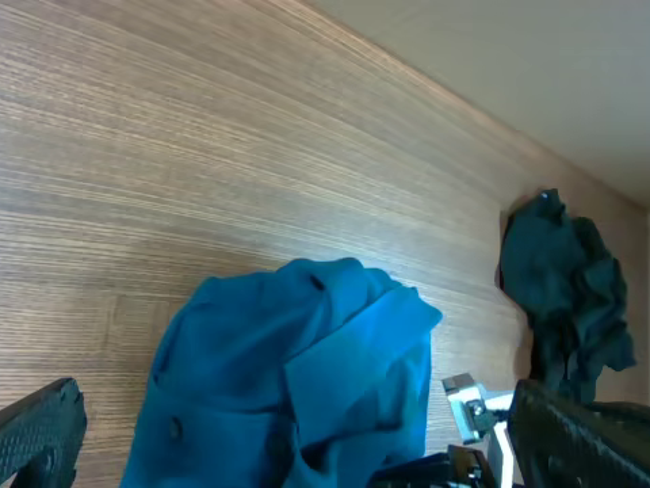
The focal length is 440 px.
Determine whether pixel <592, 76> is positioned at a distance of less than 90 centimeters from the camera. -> Yes.
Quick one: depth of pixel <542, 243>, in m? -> Roughly 0.59 meters from the viewpoint.
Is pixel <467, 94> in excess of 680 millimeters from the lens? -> No.
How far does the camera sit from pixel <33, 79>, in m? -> 0.27 meters.
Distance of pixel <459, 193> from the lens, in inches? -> Looks like 21 inches.
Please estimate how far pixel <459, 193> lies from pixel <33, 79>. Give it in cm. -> 43 centimeters or so.
